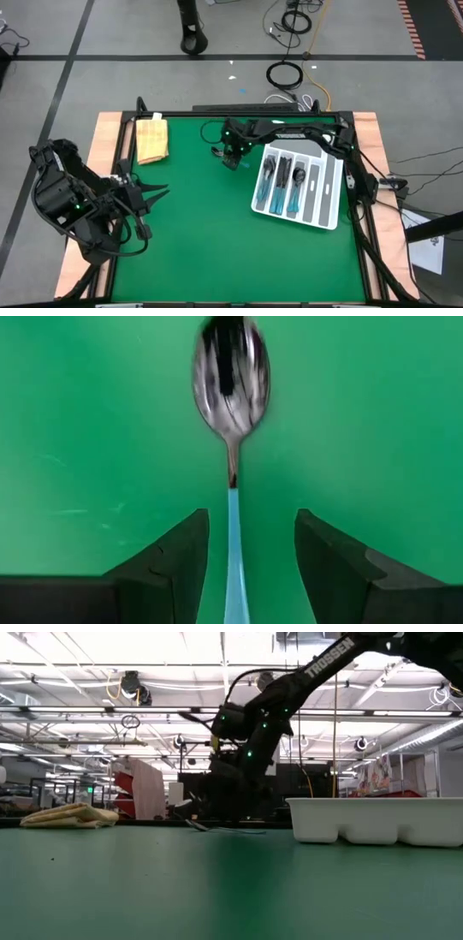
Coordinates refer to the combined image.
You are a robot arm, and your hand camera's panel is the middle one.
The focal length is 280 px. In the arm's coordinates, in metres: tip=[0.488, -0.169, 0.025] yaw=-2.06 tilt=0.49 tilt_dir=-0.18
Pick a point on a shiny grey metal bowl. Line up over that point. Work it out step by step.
Shiny grey metal bowl: at (231, 375)
Spot straight below the gripper: (255, 516)
Offset right in the image ≈ -0.008 m
Offset up in the image ≈ 0.060 m
Image right, in the arm's axes = (cos(yaw), sin(yaw)) = (cos(-2.06), sin(-2.06)) = (-0.470, -0.883)
Image up, in the arm's axes = (-sin(yaw), cos(yaw)) = (0.883, -0.470)
Move = offset right * image right + offset up * image up = -0.008 * (-0.470, -0.883) + 0.060 * (0.883, -0.470) = (0.057, -0.021) m
New position = tip + move = (0.488, -0.169) + (0.057, -0.021) = (0.545, -0.190) m
Length of the move = sqrt(0.057^2 + (-0.021)^2) = 0.061 m
Lined up already (within 0.02 m)? 0.061 >= 0.02, so no
